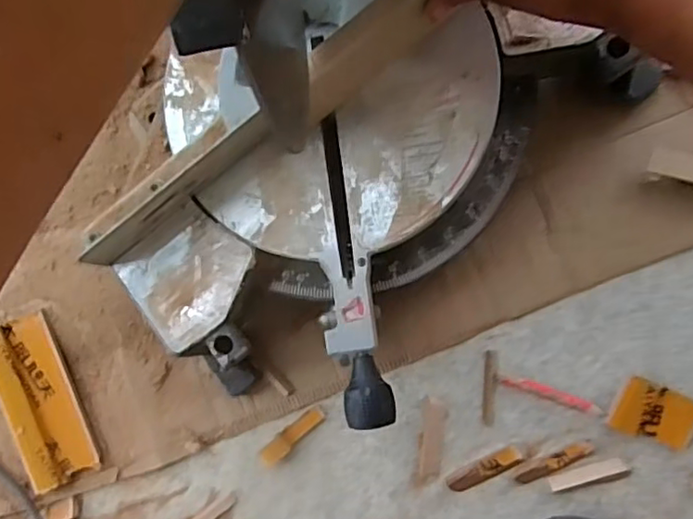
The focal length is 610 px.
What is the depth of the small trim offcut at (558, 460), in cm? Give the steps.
Edge pixels: (513, 478), (592, 445)
Actual size ~ 7.6 cm
Size in pixels = sqrt((592 - 513)**2 + (478 - 445)**2) = 86 px
Depth = focal length * actual size / size in pixels = 610 * 7.6 / 86 = 53.9 cm
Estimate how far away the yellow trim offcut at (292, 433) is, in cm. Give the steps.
Edge pixels: (264, 462), (320, 408)
Actual size ~ 7.3 cm
Size in pixels = sqrt((320 - 264)**2 + (462 - 408)**2) = 78 px
Depth = focal length * actual size / size in pixels = 610 * 7.3 / 78 = 57.1 cm
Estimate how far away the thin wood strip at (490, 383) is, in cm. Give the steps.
Edge pixels: (492, 349), (487, 426)
Actual size ~ 6.9 cm
Size in pixels = sqrt((492 - 487)**2 + (426 - 349)**2) = 77 px
Depth = focal length * actual size / size in pixels = 610 * 6.9 / 77 = 54.7 cm
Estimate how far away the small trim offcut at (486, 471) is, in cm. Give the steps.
Edge pixels: (447, 486), (521, 450)
Actual size ~ 7.3 cm
Size in pixels = sqrt((521 - 447)**2 + (486 - 450)**2) = 82 px
Depth = focal length * actual size / size in pixels = 610 * 7.3 / 82 = 54.3 cm
